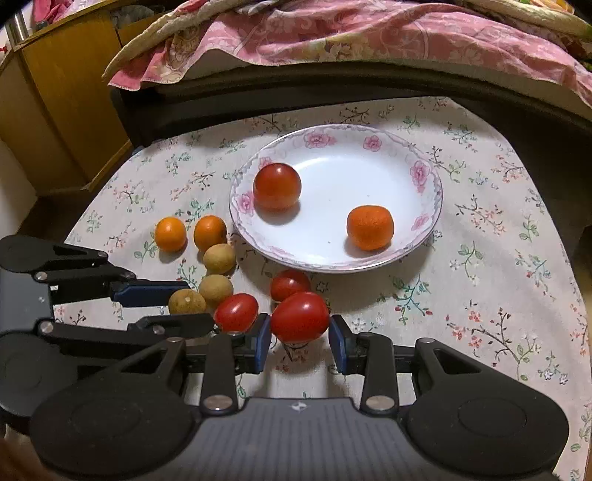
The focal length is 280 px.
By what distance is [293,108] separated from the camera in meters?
0.340

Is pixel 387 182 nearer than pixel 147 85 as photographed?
Yes

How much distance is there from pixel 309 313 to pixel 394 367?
0.220 feet

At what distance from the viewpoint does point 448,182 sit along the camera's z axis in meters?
0.248

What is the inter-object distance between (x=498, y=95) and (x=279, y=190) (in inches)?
13.10

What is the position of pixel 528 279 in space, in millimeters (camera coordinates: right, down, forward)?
(192, 18, 174)

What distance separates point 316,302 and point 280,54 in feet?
0.973

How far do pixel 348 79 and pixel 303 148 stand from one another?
0.128 metres

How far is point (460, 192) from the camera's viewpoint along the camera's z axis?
238 mm

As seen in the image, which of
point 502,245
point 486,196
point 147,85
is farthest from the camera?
point 147,85

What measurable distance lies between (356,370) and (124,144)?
93.8 cm

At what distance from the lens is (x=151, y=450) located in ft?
0.119

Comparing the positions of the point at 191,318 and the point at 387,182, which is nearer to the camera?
the point at 191,318

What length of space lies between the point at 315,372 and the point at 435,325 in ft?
0.297

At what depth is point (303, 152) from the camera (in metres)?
0.277

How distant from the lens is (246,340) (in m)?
0.104

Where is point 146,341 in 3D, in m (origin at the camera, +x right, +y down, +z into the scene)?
(-0.076, 0.041, 0.117)

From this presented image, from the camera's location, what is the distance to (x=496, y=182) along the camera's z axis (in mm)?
237

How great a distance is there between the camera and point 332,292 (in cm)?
20.4

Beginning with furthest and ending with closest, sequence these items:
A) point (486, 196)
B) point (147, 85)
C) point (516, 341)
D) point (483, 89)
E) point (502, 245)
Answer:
point (147, 85) > point (483, 89) > point (486, 196) > point (502, 245) > point (516, 341)

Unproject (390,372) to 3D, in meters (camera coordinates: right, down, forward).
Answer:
(0.025, 0.033, 0.071)

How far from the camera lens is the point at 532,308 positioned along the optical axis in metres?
0.161

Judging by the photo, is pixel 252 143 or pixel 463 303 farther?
pixel 252 143
